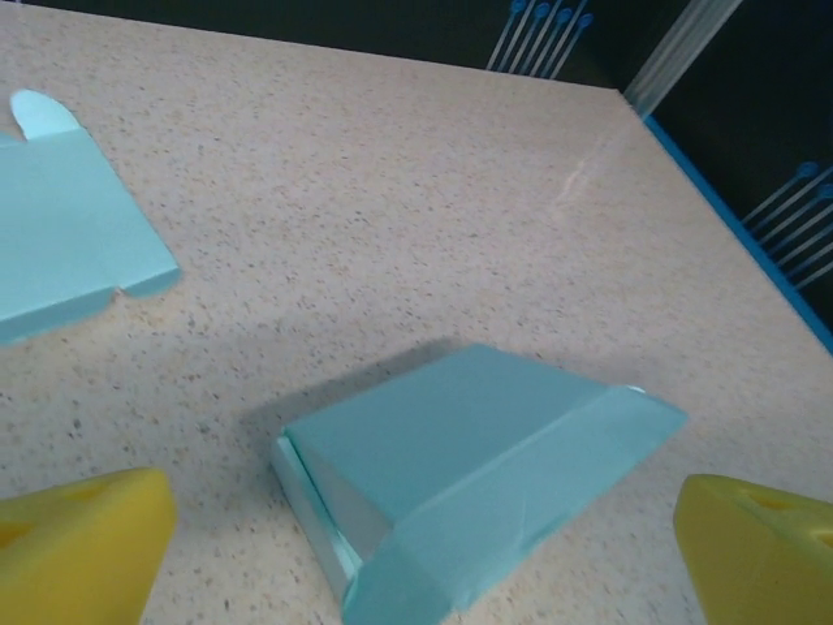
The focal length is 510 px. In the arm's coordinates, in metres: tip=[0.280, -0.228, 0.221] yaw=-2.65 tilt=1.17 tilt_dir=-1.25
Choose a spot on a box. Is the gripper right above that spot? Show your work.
Box: at (482, 456)
Where the gripper would land: below the picture
Error right in the picture ≈ 0.066 m
Error up in the picture ≈ 0.056 m
Picture right, in the arm's axes = (cos(yaw), sin(yaw)) = (cos(-2.65), sin(-2.65)) = (-0.882, -0.472)
Picture up, in the arm's axes = (-sin(yaw), cos(yaw)) = (0.472, -0.882)
Move = error right · picture right + error up · picture up = 0.066 · (-0.882, -0.472) + 0.056 · (0.472, -0.882) = (-0.032, -0.081) m
New position = tip + move = (0.280, -0.228) + (-0.032, -0.081) = (0.248, -0.309) m
Length of the move = √((-0.032)² + (-0.081)²) = 0.087 m
Lined up (within 0.02 m)? 0.087 ≥ 0.02, so no
